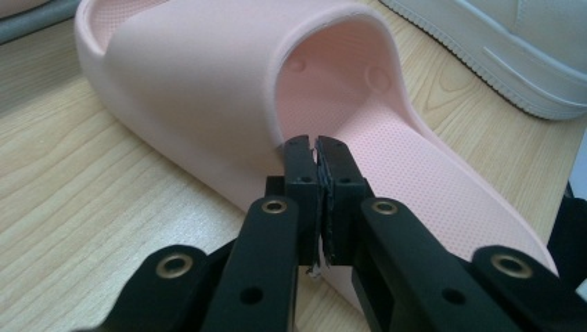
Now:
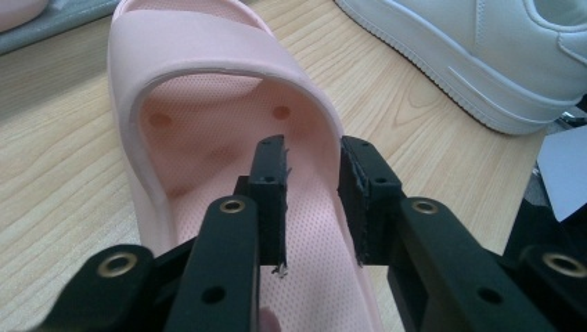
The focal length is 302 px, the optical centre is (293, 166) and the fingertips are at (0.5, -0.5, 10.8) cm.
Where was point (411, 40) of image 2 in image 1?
[443, 20]
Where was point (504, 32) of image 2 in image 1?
[552, 5]
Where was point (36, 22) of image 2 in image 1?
[43, 9]
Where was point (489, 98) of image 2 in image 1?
[528, 80]
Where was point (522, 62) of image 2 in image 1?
[570, 38]
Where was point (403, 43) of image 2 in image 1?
[434, 24]
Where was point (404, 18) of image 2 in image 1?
out of view
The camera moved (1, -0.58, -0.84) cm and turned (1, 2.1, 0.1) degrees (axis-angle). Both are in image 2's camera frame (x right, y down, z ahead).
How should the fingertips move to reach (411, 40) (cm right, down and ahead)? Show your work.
Match in image 1: (443, 20)
Lens distortion: small
Corrected for the turn = (443, 20) rotated by (-1, -2.1, -0.1) degrees = (428, 29)
Shift in x = 428 - 411 = 17 px
Pixels from centre = 428 - 293 = 135 px
Depth = (focal length × move right - pixels from centre × move ahead) / shift = (302 × 1 - 135 × (-0.84)) / 17 = (302 - (-113.4)) / 17 = 415.4 / 17 = 24.4 cm
Right of the camera = (x - centre x) × depth / focal length = (411 - 293) × 24.4 / 302 = 9.5 cm
Down from the camera = (y - centre y) × depth / focal length = (40 - 166) × 24.4 / 302 = -10.2 cm
From the fingertips = (right, down, depth) - fingertips = (9.5, -10.2, 24.4) - (0.5, -0.5, 10.8) = (9.0, -9.7, 13.6) cm
Between the fingers? no
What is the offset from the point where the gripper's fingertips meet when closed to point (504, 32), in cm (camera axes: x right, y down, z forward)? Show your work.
Match in image 1: (552, 5)
Lens distortion: small
Corrected for the turn = (552, 5) rotated by (-1, -2.1, -0.1) degrees = (531, 16)
Shift in x = 531 - 504 = 27 px
Pixels from centre = 531 - 293 = 238 px
Depth = (focal length × move right - pixels from centre × move ahead) / shift = (302 × 1 - 238 × (-0.84)) / 27 = (302 - (-199.92)) / 27 = 501.92 / 27 = 18.6 cm
Right of the camera ≈ 13.2 cm
Down from the camera ≈ -8.4 cm
From the fingertips = (right, down, depth) - fingertips = (13.2, -8.4, 18.6) - (0.5, -0.5, 10.8) = (12.7, -7.9, 7.8) cm
Between the fingers? no
